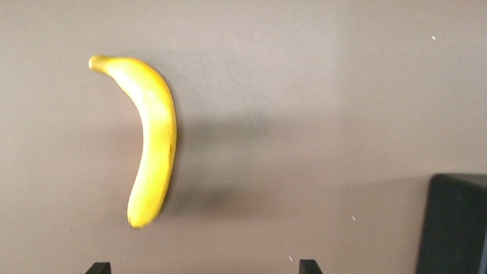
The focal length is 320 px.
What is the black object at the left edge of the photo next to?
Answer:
The black object is at the right edge of the photo, not the left, and nothing is right beside it.
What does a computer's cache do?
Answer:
It keeps frequently used data close at hand so that it can be fetched faster.
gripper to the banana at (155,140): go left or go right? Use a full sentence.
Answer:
For alignment with the banana at (155,140), the direction of travel is left.
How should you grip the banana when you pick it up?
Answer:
Gently, around the middle.
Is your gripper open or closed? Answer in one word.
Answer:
Open
